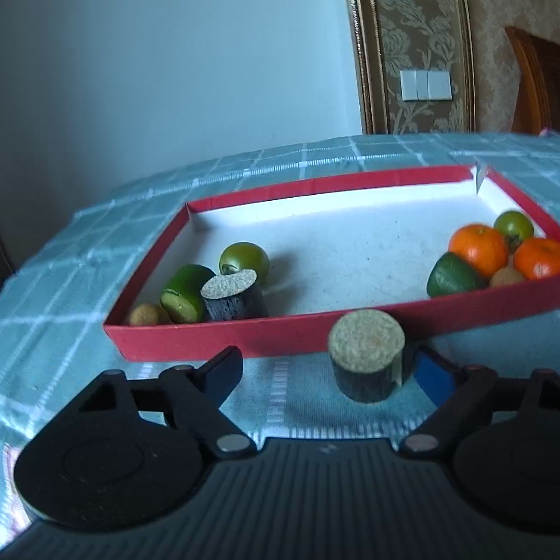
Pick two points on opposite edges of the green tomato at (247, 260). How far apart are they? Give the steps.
Actual size ~ 3.5 cm
Opposite edges: (221, 254), (269, 266)
Apparent size = sqrt((269 - 221)**2 + (266 - 254)**2) = 49 px
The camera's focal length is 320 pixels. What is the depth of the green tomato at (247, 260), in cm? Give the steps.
Distance from the camera = focal length * actual size / apparent size = 320 * 3.5 / 49 = 22.9 cm
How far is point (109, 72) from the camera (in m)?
0.579
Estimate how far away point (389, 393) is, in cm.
14.6
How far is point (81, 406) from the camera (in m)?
0.065
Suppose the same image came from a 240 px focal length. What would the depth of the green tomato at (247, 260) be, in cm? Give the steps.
Distance from the camera = focal length * actual size / apparent size = 240 * 3.5 / 49 = 17.1 cm
